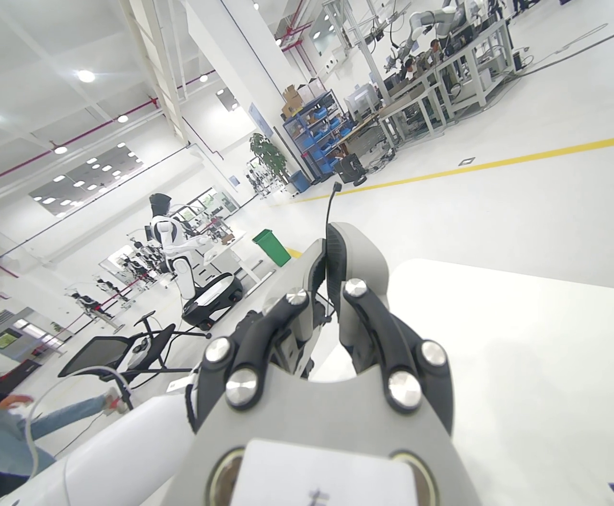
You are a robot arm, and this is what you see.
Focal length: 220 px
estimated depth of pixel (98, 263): 5.3 meters
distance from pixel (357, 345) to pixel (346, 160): 3.9 meters
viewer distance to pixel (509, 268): 1.1 meters
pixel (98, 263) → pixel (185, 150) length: 3.7 meters
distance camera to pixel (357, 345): 0.1 meters
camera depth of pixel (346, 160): 3.8 meters
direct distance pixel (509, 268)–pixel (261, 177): 6.4 meters
